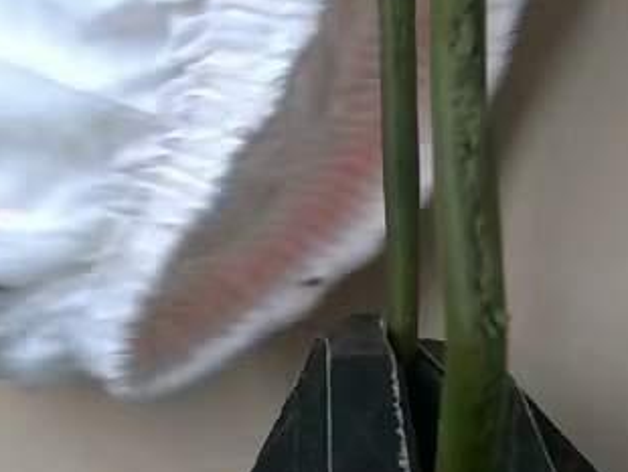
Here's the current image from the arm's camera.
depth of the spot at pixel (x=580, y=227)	10.8 centimetres
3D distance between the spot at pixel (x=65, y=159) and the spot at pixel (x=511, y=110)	7.5 centimetres
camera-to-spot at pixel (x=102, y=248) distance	13.0 centimetres
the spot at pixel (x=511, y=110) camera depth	11.5 centimetres
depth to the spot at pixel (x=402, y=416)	6.9 centimetres
